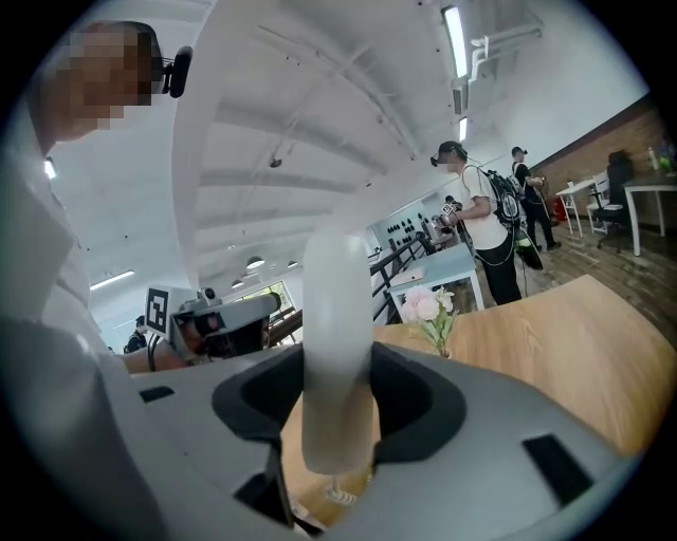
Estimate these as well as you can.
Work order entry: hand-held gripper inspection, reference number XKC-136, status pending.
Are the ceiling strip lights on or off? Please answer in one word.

On

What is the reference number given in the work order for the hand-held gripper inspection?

The reference number given is XKC-136.

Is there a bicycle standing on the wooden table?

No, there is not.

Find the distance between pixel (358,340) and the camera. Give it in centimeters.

9 centimetres

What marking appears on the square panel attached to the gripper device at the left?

It bears a black-and-white block pattern resembling a fiducial marker.

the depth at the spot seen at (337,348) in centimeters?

9 centimetres

